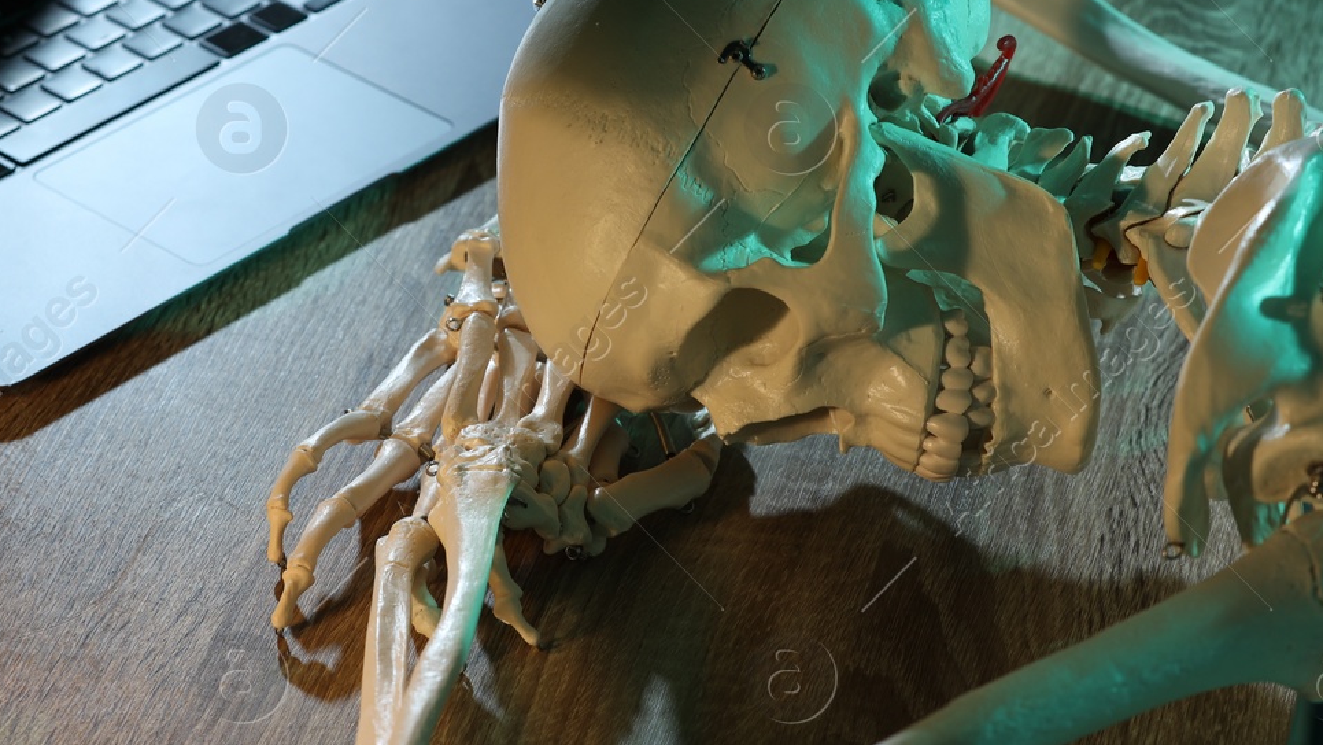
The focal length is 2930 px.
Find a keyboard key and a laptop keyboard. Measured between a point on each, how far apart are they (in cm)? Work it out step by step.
Keyboard key: pixel (107, 103), depth ≈ 107.8 cm
Laptop keyboard: pixel (84, 39), depth ≈ 109.9 cm
Offset across the image ≈ 2.9 cm
Depth offset = 109.9 - 107.8 = 2.1 cm
Distance = √(offset across the image² + depth offset²) = √(2.9² + 2.1²) = 3.6 cm
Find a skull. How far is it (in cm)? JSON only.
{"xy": [790, 170], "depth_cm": 83.7}
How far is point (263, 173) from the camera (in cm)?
105.5
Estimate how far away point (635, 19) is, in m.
0.819
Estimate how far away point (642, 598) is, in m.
0.907
